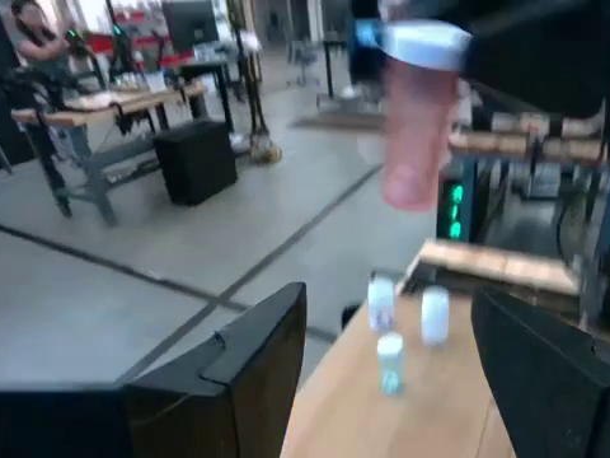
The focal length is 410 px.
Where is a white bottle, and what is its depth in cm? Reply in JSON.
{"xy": [435, 297], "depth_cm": 50.0}
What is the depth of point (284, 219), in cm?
304.0
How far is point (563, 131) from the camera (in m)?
1.656
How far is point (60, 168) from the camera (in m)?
3.222
